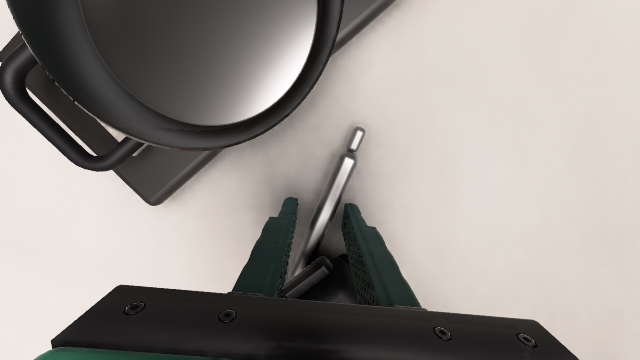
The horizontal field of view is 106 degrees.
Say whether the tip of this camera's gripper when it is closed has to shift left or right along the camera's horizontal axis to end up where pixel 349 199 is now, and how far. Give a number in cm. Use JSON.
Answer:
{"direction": "right", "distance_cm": 2.5}

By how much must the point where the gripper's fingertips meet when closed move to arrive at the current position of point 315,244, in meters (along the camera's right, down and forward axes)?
(-0.004, 0.024, -0.011)

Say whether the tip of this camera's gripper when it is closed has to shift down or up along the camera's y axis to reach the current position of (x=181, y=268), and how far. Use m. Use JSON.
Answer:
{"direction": "down", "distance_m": 0.051}

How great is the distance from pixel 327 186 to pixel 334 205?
0.016 m

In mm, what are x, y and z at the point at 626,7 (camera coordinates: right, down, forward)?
(219, -123, 173)

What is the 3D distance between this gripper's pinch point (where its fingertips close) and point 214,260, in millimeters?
104

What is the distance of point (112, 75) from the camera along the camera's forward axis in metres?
0.154

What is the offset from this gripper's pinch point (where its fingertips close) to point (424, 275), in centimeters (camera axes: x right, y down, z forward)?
(9.6, 5.9, 1.6)

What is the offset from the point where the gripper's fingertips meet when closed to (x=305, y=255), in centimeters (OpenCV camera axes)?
(-1.2, 3.3, -0.9)

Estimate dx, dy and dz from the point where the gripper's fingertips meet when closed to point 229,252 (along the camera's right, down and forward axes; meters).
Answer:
(-0.080, 0.035, 0.007)

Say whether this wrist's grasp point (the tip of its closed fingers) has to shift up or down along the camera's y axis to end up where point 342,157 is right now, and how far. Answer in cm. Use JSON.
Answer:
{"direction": "up", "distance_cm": 4.5}

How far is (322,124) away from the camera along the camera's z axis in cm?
18.9

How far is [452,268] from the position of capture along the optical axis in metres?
0.221

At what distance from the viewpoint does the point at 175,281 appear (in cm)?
22.0

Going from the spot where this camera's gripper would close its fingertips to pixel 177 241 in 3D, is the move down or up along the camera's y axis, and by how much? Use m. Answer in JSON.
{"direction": "down", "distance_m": 0.025}

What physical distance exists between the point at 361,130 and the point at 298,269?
12.3 centimetres

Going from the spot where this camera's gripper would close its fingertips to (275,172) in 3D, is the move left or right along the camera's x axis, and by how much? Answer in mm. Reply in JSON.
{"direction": "left", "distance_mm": 36}

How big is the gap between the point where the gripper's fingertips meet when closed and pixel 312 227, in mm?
17

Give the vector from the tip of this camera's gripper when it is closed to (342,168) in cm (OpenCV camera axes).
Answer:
(1.7, -3.7, -2.5)
